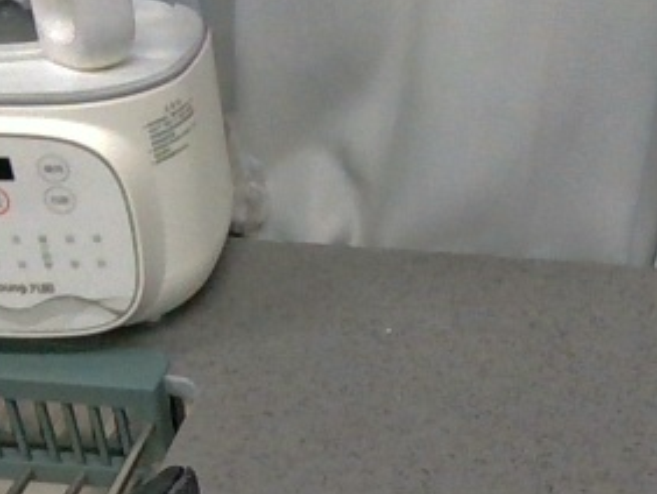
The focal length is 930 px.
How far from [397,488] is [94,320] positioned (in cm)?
21.9

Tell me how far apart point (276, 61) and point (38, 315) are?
0.249 meters

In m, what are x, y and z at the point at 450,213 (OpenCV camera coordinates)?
(0.093, -0.025, 0.698)

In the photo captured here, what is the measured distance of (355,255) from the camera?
71.4 centimetres

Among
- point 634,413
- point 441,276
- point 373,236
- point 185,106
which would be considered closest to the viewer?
point 634,413

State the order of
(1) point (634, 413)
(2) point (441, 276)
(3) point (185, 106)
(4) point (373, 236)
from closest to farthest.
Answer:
(1) point (634, 413), (3) point (185, 106), (2) point (441, 276), (4) point (373, 236)

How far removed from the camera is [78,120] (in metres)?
0.545

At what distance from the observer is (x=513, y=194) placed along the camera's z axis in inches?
26.67

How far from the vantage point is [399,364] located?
59.0 cm

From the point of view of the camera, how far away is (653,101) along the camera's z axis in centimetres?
62.7

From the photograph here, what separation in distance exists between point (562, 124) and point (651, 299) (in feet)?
0.463

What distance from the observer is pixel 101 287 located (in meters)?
0.582

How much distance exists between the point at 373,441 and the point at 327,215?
274 mm

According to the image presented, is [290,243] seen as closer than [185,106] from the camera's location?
No

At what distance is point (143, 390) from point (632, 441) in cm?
29.4

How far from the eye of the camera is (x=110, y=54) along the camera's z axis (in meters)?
0.559

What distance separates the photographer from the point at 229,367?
59.9 cm

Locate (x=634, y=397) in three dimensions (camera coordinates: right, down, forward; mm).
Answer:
(188, 92, 548)

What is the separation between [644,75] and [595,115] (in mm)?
42

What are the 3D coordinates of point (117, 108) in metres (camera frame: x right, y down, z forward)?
(-0.113, -0.075, 0.550)

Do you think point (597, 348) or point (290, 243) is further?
point (290, 243)

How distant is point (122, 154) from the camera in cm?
55.4

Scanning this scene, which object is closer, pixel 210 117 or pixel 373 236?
pixel 210 117
